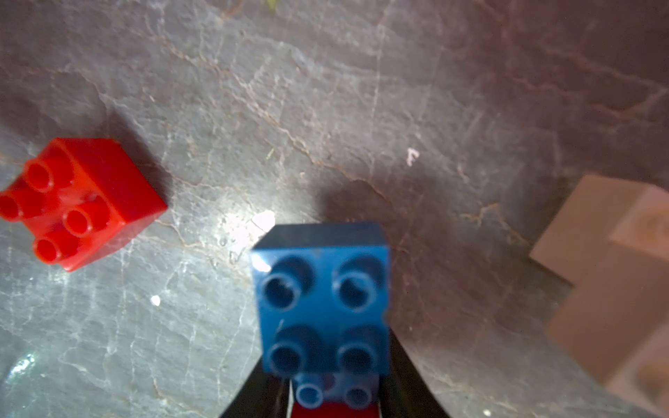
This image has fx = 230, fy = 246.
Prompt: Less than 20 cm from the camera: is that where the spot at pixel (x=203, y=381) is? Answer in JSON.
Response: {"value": true}

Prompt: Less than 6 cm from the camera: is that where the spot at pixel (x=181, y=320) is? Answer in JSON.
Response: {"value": false}

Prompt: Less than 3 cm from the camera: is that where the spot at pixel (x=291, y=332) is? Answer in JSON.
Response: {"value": false}

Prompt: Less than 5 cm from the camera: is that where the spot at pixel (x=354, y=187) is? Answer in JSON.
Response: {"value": false}

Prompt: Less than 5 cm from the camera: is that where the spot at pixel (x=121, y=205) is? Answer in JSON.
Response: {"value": false}

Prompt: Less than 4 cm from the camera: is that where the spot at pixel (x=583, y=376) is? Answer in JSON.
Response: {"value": false}

